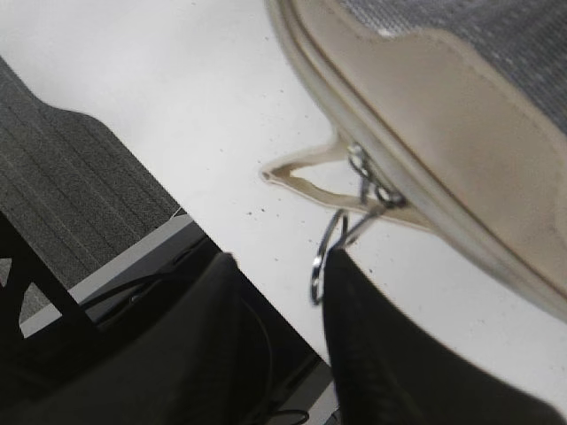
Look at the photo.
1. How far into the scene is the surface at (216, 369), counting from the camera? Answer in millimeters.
90 millimeters.
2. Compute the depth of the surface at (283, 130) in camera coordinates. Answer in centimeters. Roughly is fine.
25 centimeters.
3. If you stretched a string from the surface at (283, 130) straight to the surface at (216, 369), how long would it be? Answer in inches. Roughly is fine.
7 inches.
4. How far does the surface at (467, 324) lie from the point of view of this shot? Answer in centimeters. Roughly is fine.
22 centimeters.
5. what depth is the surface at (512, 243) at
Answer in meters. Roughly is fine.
0.10 meters.
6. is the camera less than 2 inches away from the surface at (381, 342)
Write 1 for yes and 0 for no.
0
